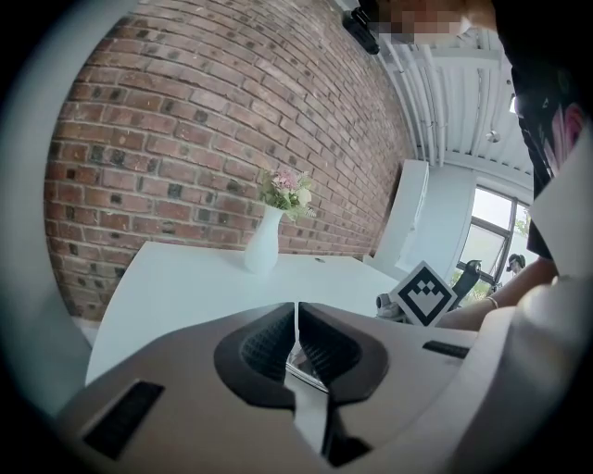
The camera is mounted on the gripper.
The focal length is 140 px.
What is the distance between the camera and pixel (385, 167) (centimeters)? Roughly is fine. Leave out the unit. 114
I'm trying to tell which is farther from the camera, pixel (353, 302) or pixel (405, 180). pixel (405, 180)
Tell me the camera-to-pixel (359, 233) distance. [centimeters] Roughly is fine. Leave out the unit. 119
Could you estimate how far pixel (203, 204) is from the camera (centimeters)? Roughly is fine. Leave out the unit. 40
